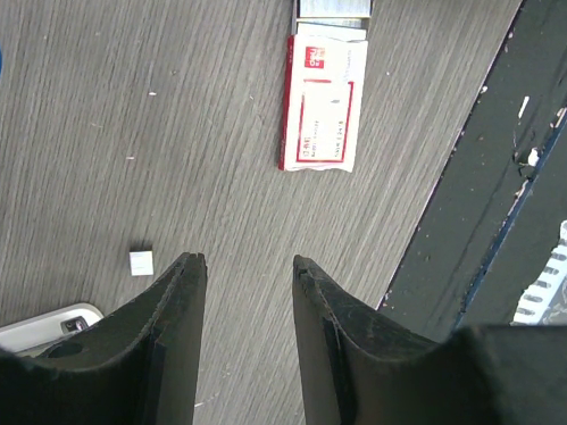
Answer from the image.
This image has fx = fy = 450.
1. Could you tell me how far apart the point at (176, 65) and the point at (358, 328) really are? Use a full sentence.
Between the point at (176, 65) and the point at (358, 328), the distance is 17.4 centimetres.
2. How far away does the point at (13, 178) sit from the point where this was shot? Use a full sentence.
From where the picture was taken, the point at (13, 178) is about 21.4 centimetres away.
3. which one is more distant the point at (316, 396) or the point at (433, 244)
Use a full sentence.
Between the point at (316, 396) and the point at (433, 244), the greater distance from the camera belongs to the point at (433, 244).
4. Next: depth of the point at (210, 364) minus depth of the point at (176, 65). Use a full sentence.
In this image, the point at (210, 364) is behind the point at (176, 65) by roughly 6.4 centimetres.
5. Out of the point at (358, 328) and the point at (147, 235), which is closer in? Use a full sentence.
Out of the point at (358, 328) and the point at (147, 235), closest to the camera is the point at (358, 328).
